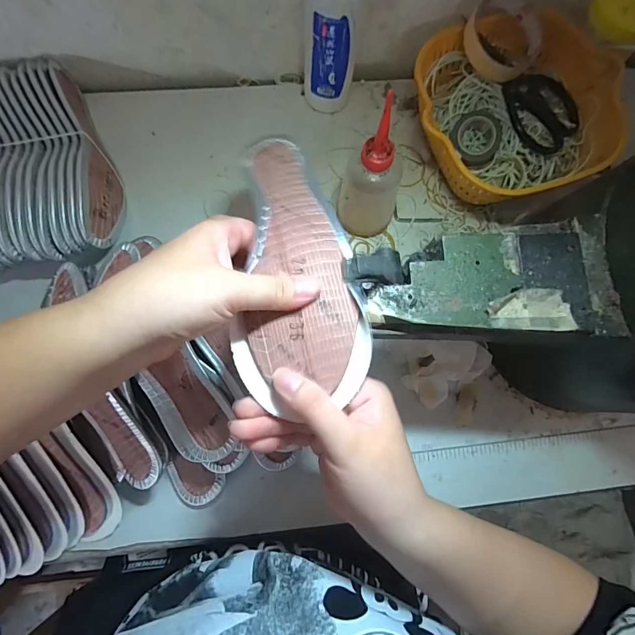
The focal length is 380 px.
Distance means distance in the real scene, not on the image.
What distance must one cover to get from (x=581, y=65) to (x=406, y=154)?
0.204 m

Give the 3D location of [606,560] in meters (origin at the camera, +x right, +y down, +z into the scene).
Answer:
(0.827, 0.696, 1.053)

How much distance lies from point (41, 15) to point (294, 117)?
0.856 ft

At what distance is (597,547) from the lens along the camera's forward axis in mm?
1062

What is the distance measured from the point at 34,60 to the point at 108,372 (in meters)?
0.417

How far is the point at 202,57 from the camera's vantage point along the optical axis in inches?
18.16

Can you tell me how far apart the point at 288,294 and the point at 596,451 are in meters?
0.417

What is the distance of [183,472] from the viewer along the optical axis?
39.1 centimetres

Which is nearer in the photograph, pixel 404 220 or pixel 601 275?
pixel 601 275

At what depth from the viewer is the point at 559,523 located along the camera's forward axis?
1090 millimetres

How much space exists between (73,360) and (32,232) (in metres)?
0.259

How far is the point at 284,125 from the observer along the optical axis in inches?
19.11

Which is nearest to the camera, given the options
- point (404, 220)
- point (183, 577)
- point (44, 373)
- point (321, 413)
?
point (44, 373)

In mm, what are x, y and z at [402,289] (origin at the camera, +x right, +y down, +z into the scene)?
(57, -19, 259)

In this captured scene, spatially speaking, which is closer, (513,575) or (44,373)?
(44,373)

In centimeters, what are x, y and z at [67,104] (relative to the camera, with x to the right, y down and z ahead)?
(-26.0, -22.1, 41.4)

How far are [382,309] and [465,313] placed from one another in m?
0.057

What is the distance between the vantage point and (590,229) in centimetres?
27.3

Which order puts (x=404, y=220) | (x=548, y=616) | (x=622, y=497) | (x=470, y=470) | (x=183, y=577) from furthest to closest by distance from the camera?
(x=622, y=497), (x=404, y=220), (x=470, y=470), (x=183, y=577), (x=548, y=616)

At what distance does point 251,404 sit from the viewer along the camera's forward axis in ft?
0.811

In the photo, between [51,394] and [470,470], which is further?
[470,470]

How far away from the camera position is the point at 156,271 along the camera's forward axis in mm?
199

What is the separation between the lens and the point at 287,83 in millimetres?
486
